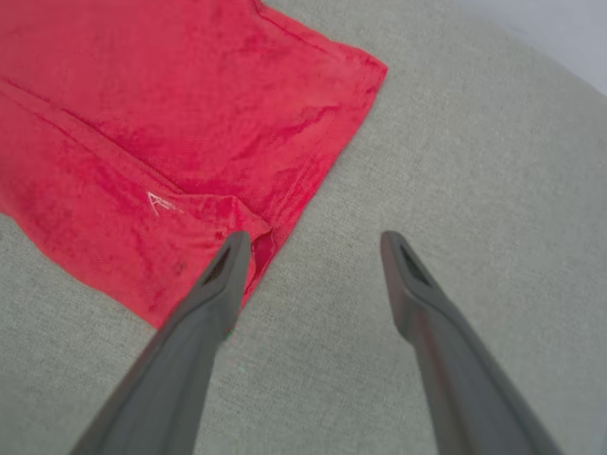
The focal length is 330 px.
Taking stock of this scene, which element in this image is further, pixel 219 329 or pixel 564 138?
pixel 564 138

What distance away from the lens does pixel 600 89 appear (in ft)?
1.557

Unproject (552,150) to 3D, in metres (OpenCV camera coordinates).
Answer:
(0.223, -0.069, 0.286)

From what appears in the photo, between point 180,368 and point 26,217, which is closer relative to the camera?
point 180,368

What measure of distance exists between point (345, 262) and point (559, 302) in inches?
7.28

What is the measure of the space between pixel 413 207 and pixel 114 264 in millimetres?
207

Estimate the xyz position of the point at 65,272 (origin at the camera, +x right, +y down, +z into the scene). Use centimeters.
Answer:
(-14.8, 2.8, 20.7)

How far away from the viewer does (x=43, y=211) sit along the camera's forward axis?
204mm

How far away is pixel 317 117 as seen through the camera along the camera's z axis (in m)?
0.241

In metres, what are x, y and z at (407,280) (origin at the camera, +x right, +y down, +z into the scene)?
(0.027, 0.014, 0.085)

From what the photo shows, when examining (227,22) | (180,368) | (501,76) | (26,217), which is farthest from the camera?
(501,76)

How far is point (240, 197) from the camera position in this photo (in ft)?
0.730

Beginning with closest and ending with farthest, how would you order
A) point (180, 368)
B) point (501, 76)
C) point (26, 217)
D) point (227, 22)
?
point (180, 368)
point (26, 217)
point (227, 22)
point (501, 76)

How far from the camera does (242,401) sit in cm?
21.5

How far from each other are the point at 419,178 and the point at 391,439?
18.8 cm

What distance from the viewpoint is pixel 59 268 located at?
8.14 inches

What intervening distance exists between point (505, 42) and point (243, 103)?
0.867ft

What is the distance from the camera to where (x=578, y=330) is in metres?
0.262

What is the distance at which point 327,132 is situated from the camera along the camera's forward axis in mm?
240

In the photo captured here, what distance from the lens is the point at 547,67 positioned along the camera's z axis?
0.314 metres

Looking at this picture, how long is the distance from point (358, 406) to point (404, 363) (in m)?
0.043

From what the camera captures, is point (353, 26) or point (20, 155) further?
point (353, 26)

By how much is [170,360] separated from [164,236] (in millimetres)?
158
